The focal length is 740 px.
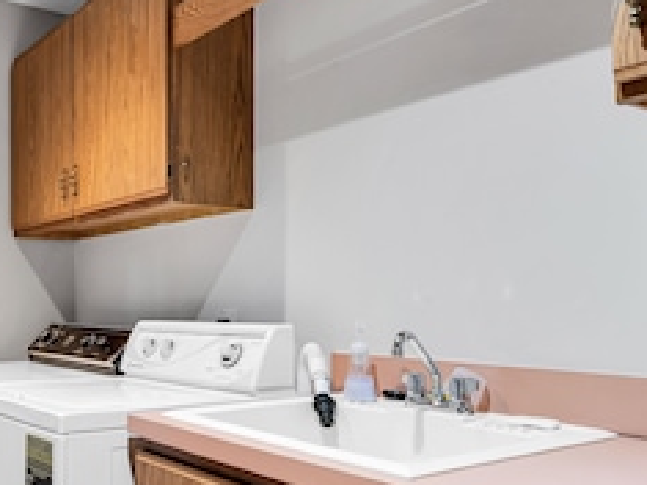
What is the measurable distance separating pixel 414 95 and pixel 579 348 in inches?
26.7

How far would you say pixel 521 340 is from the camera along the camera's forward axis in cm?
163

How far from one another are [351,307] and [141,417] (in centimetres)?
66

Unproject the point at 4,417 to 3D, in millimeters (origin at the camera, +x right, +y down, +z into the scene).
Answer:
(-754, 416, 1610)

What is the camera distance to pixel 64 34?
255 cm

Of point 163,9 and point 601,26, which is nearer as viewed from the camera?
point 601,26

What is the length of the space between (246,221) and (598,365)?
42.7 inches

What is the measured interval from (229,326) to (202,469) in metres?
0.73

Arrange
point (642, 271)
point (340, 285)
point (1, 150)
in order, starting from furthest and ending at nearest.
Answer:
point (1, 150) → point (340, 285) → point (642, 271)

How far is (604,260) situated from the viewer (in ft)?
5.05

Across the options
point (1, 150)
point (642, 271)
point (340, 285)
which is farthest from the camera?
point (1, 150)

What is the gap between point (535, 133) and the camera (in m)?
1.65

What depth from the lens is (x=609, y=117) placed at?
155 cm

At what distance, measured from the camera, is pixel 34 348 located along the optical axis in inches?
109

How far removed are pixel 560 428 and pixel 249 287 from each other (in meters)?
1.03

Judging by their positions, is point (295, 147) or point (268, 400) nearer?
point (268, 400)

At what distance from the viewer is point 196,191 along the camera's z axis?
212 cm

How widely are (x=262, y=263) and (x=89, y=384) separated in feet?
2.06

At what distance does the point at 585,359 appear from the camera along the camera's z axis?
1545mm

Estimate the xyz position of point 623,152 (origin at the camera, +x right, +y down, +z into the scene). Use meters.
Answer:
(0.51, -0.15, 1.53)

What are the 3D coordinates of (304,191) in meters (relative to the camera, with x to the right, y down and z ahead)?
(-0.07, -0.13, 2.09)

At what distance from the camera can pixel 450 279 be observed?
175cm

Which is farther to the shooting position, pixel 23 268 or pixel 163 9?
pixel 23 268
